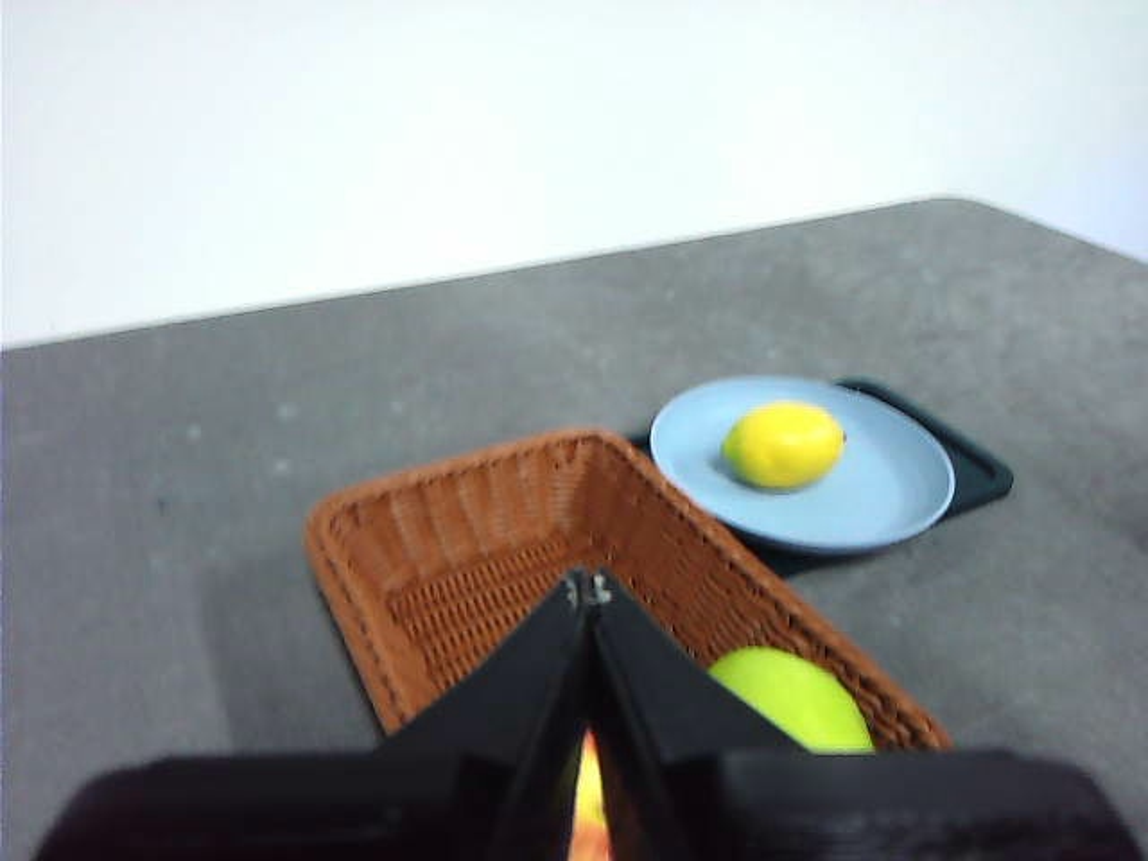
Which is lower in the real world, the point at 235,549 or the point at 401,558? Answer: The point at 235,549
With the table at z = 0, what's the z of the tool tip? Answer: 24.8 cm
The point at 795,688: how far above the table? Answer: 8.5 cm
